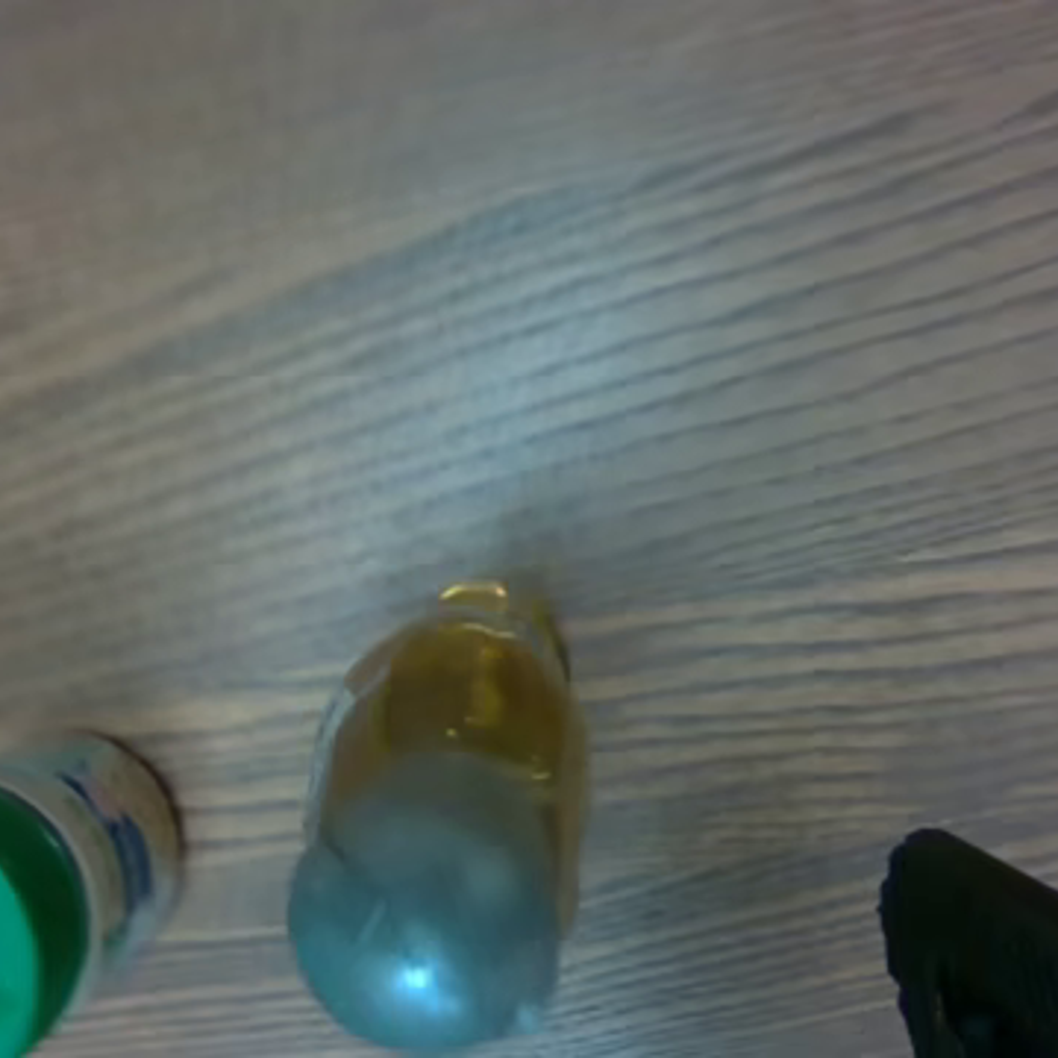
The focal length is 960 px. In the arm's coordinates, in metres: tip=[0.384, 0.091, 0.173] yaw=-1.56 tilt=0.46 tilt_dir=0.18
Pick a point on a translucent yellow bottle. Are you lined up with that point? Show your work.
Translucent yellow bottle: pixel (448, 803)
Going straight down, the gripper lands at: (435, 847)
Gap right in the picture ≈ 0.001 m
Gap up in the picture ≈ 0.003 m
Picture right, in the arm's axes = (cos(yaw), sin(yaw)) = (cos(-1.56), sin(-1.56)) = (0.011, -1.000)
Picture up, in the arm's axes = (-sin(yaw), cos(yaw)) = (1.000, 0.011)
Move = gap right · picture right + gap up · picture up = 0.001 · (0.011, -1.000) + 0.003 · (1.000, 0.011) = (0.003, -0.001) m
Goal = tip + move = (0.384, 0.091) + (0.003, -0.001) = (0.387, 0.090) m
Distance to move = √(0.003² + (-0.001)²) = 0.003 m
Lined up (within 0.02 m)? 0.003 < 0.02, so yes
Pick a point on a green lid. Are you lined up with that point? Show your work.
Green lid: pixel (10, 941)
Going straight down, the gripper lands at: (435, 847)
Gap right in the picture ≈ -0.094 m
Gap up in the picture ≈ -0.048 m
Picture right, in the arm's axes = (cos(yaw), sin(yaw)) = (cos(-1.56), sin(-1.56)) = (0.011, -1.000)
Picture up, in the arm's axes = (-sin(yaw), cos(yaw)) = (1.000, 0.011)
Move = gap right · picture right + gap up · picture up = -0.094 · (0.011, -1.000) + (-0.048) · (1.000, 0.011) = (-0.049, 0.093) m
Goal = tip + move = (0.384, 0.091) + (-0.049, 0.093) = (0.335, 0.184) m
Distance to move = √((-0.049)² + 0.093²) = 0.105 m
Lined up (within 0.02 m)? 0.105 ≥ 0.02, so no
